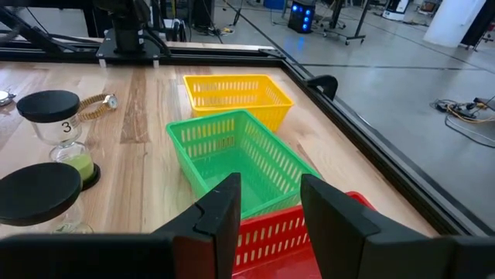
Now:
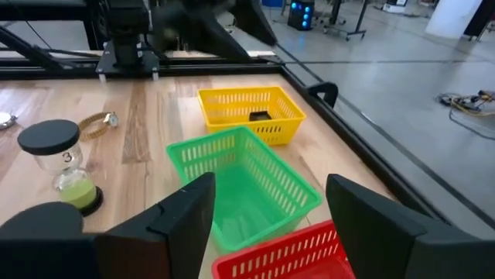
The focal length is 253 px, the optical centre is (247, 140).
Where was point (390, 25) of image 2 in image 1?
[390, 31]
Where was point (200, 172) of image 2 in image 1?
[198, 153]
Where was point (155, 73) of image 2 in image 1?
[156, 60]
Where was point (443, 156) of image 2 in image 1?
[438, 161]
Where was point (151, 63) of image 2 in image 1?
[152, 51]
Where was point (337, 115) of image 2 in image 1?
[337, 108]
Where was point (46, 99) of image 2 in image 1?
[44, 80]
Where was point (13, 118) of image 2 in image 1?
[11, 96]
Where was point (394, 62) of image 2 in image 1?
[392, 67]
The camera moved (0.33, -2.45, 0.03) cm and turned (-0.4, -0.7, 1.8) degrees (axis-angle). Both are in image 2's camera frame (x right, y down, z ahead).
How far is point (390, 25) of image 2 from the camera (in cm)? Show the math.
In image 1: (390, 31)
Lens distortion: small
Without the rotation = (390, 31) rotated by (0.4, 0.7, -1.8) degrees = (391, 24)
Shift in x = 391 - 390 = 1 px, too small to triangulate
Estimated depth ≈ 527.4 cm
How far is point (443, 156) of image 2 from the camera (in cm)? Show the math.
In image 1: (438, 161)
Lens distortion: small
Without the rotation = (438, 161) rotated by (0.4, 0.7, -1.8) degrees = (443, 153)
Shift in y = 153 - 156 = -3 px, too small to triangulate
Estimated depth ≈ 195.5 cm
